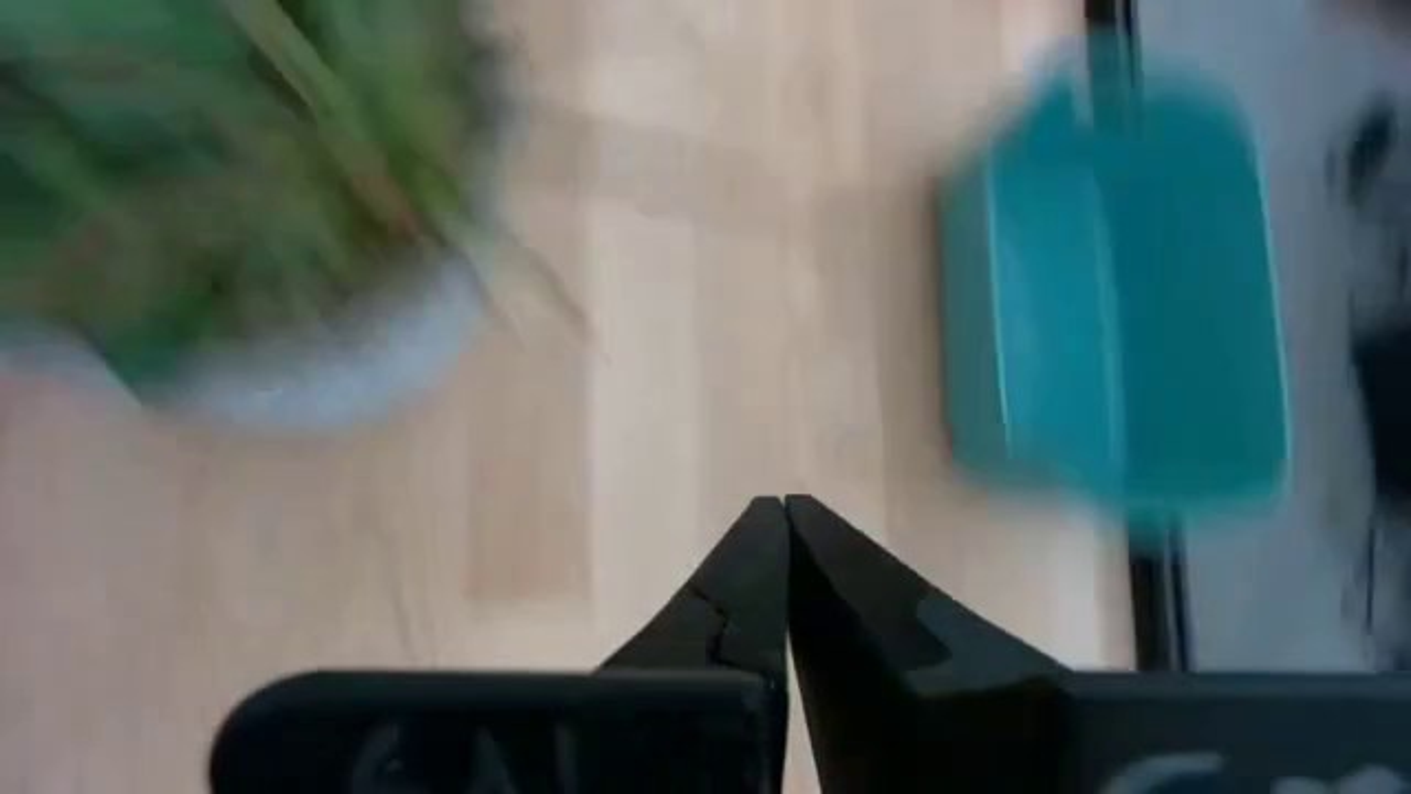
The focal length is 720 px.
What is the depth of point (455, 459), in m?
0.27
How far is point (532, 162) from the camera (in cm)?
29.8
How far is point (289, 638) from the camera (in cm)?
24.5
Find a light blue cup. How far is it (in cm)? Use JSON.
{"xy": [1114, 351], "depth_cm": 38.9}
